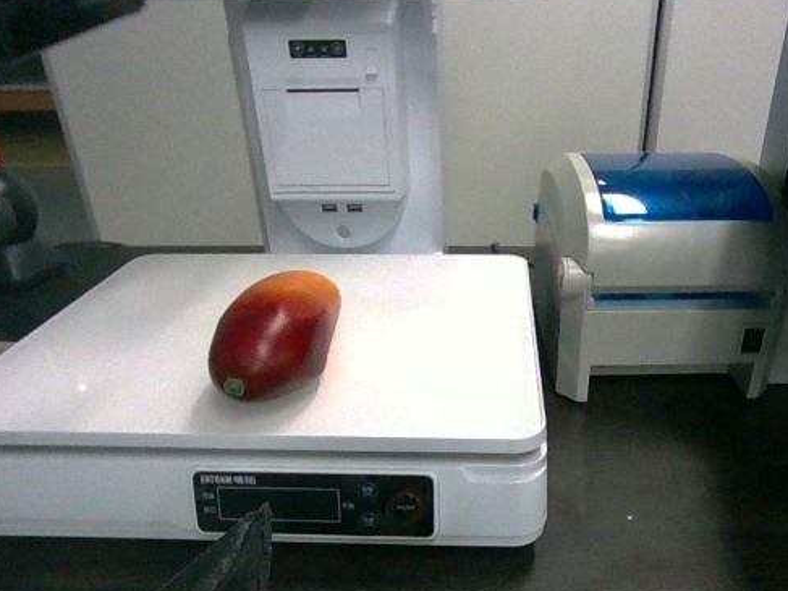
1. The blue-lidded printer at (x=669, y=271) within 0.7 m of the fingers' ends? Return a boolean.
true
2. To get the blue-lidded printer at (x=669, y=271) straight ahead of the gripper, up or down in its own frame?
down
